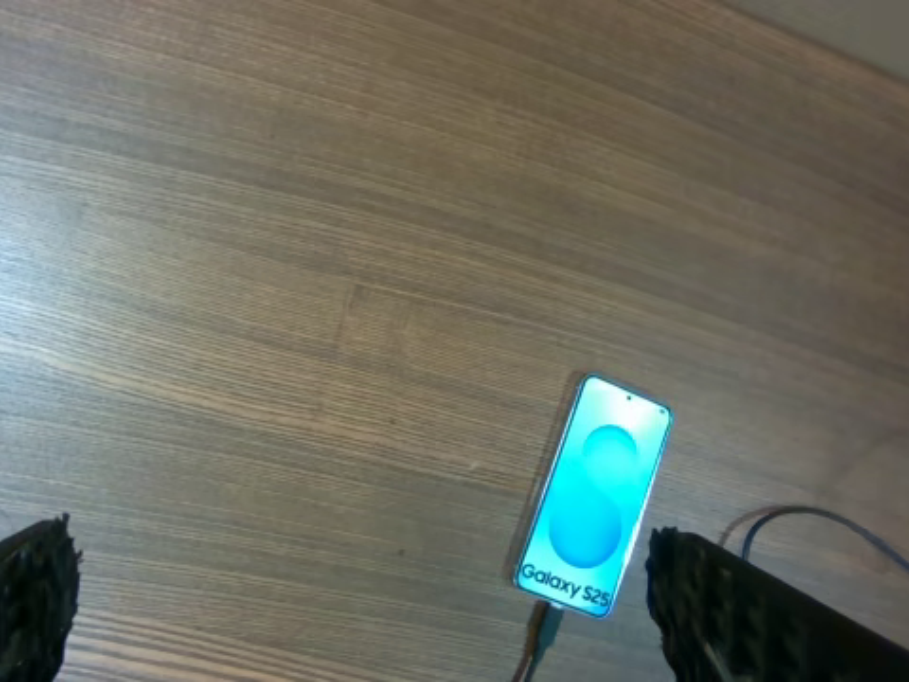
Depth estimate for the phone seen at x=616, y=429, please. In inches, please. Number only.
16.0

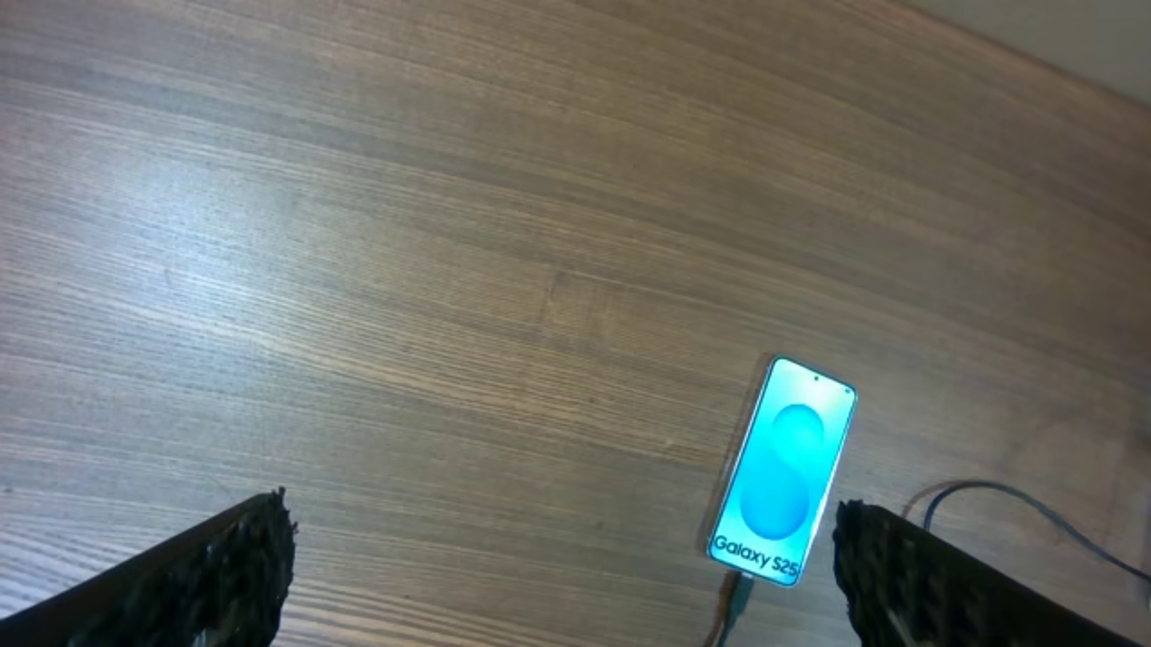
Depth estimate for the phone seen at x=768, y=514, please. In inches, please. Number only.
15.6

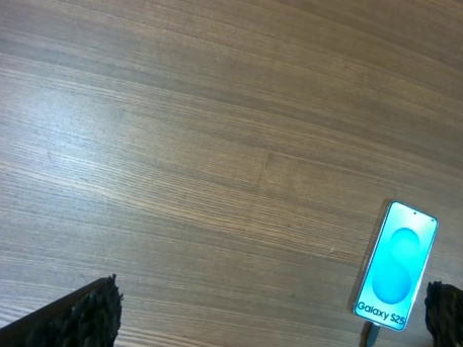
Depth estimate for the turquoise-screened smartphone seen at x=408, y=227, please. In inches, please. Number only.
16.0

